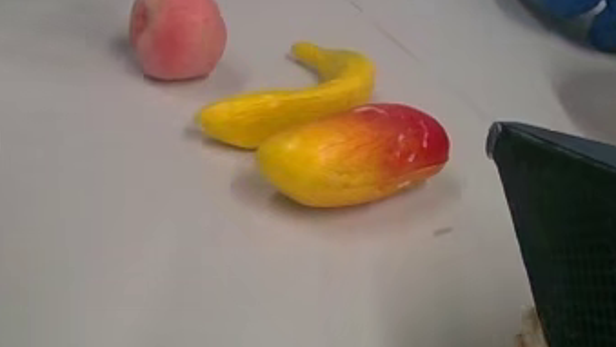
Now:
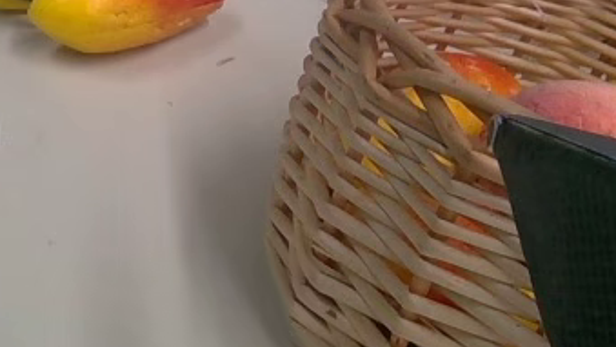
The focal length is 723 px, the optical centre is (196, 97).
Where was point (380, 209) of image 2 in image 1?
out of view
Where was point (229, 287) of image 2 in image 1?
out of view
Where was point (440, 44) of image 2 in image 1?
out of view
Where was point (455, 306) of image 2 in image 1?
out of view
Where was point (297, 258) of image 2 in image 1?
out of view
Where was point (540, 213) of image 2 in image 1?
on the gripper
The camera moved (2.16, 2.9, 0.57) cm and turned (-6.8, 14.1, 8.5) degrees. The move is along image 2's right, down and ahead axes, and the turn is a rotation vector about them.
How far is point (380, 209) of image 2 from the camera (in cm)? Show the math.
Match in image 1: out of view, so can't triangulate
Estimated depth: about 17.9 cm
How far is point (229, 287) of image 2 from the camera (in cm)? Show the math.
Match in image 1: out of view, so can't triangulate
Estimated depth: about 24.1 cm
